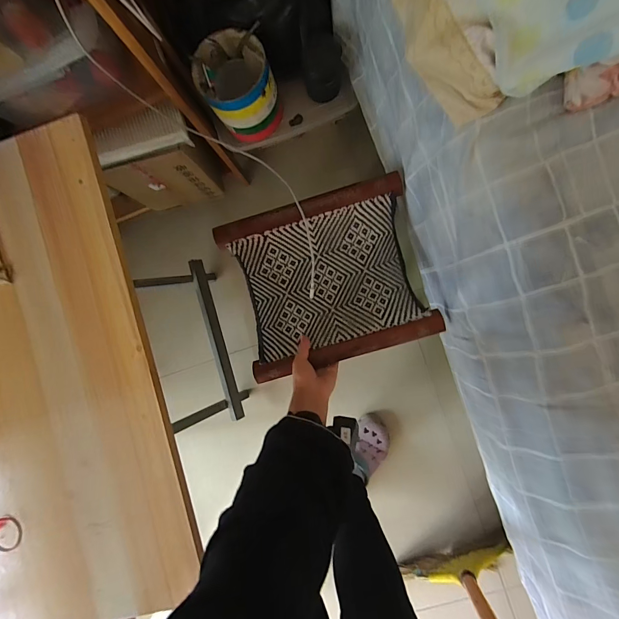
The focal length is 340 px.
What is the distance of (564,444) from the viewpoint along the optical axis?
0.45m

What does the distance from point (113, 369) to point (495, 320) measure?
1.673ft

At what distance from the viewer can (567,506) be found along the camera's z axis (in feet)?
1.54

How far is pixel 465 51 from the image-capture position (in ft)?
1.26

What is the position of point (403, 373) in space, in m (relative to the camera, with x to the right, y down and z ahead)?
(0.265, 0.181, 0.960)

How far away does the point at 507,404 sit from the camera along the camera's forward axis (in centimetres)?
50.2

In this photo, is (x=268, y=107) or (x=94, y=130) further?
(x=268, y=107)

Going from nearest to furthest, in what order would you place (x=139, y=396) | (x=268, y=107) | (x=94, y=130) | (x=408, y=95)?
(x=139, y=396) → (x=408, y=95) → (x=94, y=130) → (x=268, y=107)

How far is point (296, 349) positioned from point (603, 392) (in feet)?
1.42

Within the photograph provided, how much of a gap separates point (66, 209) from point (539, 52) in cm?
55.8

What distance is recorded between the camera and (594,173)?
0.41 m

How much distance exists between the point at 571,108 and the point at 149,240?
0.85 metres

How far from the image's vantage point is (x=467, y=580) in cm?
63.9

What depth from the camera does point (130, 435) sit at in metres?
0.43

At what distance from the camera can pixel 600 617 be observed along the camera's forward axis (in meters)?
0.48

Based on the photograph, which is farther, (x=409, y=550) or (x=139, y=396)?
(x=409, y=550)

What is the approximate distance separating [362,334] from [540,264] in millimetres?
272

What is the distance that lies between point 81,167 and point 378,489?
103.8cm

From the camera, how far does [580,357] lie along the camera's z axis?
43.1 centimetres

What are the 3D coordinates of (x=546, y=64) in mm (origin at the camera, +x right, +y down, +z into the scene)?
(239, -247, 344)

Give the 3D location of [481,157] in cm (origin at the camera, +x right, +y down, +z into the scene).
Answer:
(21.6, -19.1, 42.8)

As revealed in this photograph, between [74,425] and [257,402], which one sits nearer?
[74,425]

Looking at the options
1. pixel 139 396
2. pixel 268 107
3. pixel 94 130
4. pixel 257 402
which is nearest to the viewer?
pixel 139 396
